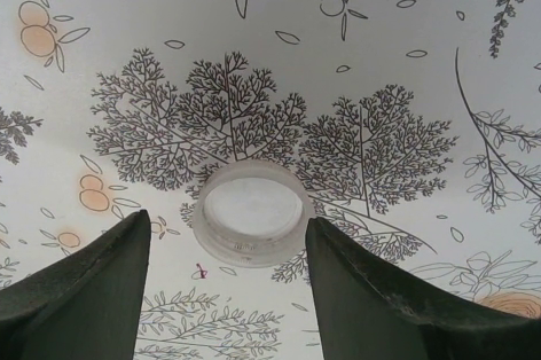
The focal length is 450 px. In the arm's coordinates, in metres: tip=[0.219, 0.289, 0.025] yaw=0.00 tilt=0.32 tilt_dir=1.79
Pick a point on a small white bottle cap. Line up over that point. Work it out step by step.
Small white bottle cap: pixel (255, 208)
Going straight down, the gripper lands at: (231, 195)
Error right in the image ~ 0.009 m
Error up in the image ~ -0.005 m
Image right, in the arm's axes = (cos(yaw), sin(yaw)) = (cos(0.00), sin(0.00)) = (1.000, 0.000)
Image up, in the arm's axes = (-sin(yaw), cos(yaw)) = (0.000, 1.000)
Move = error right * image right + error up * image up = 0.009 * (1.000, 0.000) + (-0.005) * (0.000, 1.000) = (0.009, -0.005) m
Target = tip + move = (0.219, 0.289) + (0.009, -0.005) = (0.228, 0.284) m
Length of the move = sqrt(0.009**2 + (-0.005)**2) = 0.010 m
Lined up to begin with (within 0.02 m)? 0.010 < 0.02, so yes
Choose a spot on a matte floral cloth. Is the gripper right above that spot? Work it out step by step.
Matte floral cloth: pixel (76, 53)
Going straight down, the gripper lands at: (231, 195)
Error right in the image ~ -0.047 m
Error up in the image ~ 0.052 m
Image right, in the arm's axes = (cos(yaw), sin(yaw)) = (cos(0.00), sin(0.00)) = (1.000, 0.000)
Image up, in the arm's axes = (-sin(yaw), cos(yaw)) = (0.000, 1.000)
Move = error right * image right + error up * image up = -0.047 * (1.000, 0.000) + 0.052 * (0.000, 1.000) = (-0.047, 0.052) m
Target = tip + move = (0.219, 0.289) + (-0.047, 0.052) = (0.172, 0.341) m
Length of the move = sqrt((-0.047)**2 + 0.052**2) = 0.070 m
Lined up (within 0.02 m)? 0.070 >= 0.02, so no
